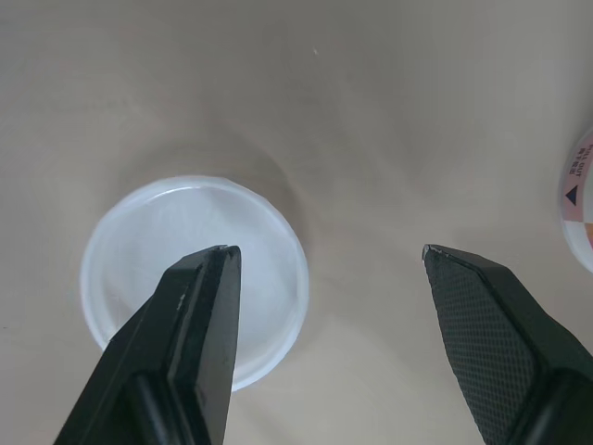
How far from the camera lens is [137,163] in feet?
0.361

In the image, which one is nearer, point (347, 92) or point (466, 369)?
point (466, 369)

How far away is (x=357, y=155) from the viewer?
0.377ft

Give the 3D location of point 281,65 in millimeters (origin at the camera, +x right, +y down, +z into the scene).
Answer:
(-5, -48, 111)

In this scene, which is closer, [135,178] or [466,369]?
[466,369]

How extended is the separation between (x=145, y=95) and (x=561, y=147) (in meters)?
0.134

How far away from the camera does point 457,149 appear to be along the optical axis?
0.116 metres

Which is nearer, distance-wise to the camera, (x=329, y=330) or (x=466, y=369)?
(x=466, y=369)

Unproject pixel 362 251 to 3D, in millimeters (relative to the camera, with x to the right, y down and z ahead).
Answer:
(21, 9, 116)

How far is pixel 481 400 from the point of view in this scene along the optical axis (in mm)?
74

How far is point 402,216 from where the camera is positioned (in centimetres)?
11.6

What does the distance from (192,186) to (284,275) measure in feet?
0.129

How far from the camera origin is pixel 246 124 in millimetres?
112

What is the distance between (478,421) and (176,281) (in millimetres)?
68

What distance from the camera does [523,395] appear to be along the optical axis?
0.200 ft

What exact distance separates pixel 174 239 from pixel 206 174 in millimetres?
22

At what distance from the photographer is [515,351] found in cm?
6.3

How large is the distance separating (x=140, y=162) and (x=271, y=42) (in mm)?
54

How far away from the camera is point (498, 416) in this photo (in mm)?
68

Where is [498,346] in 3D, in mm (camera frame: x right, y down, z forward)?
(38, 23, 68)

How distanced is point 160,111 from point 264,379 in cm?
8.7
